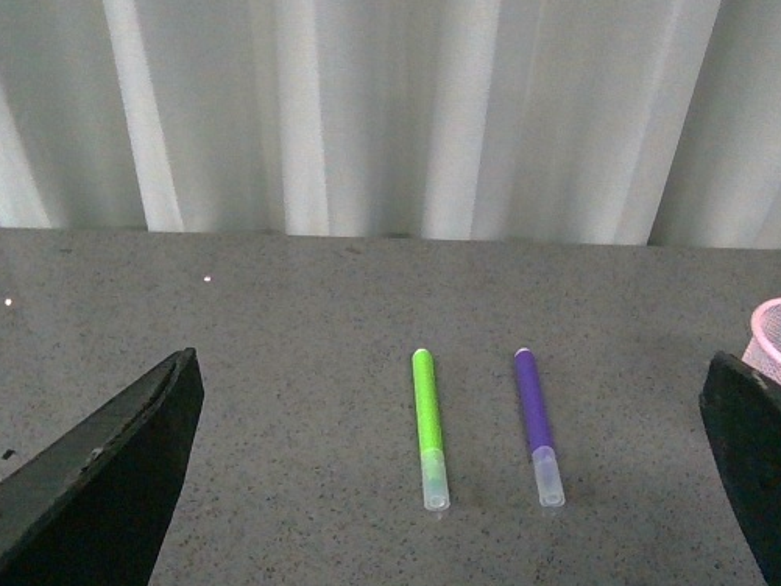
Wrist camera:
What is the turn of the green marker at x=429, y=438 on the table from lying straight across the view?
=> Roughly 88 deg.
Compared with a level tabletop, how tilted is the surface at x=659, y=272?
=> Roughly 0 deg.
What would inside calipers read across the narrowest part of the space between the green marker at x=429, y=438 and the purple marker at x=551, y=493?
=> Roughly 57 mm.
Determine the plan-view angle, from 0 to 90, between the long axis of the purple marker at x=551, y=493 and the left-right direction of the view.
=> Roughly 88 deg.
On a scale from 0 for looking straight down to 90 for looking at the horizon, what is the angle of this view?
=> Roughly 55 deg.
